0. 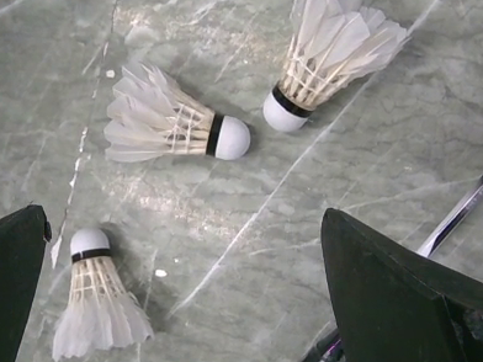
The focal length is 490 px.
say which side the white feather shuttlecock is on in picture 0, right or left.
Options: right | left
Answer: left
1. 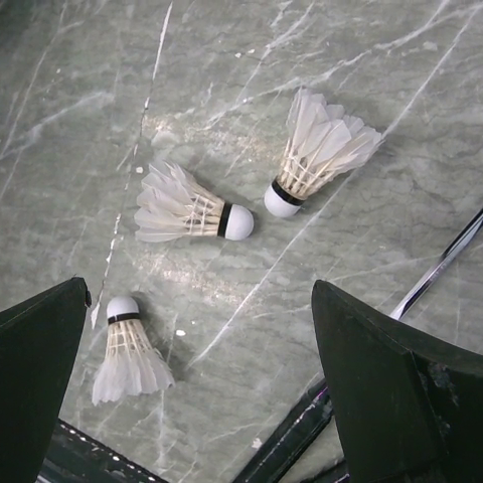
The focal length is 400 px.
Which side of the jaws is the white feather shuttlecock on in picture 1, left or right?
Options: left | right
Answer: left
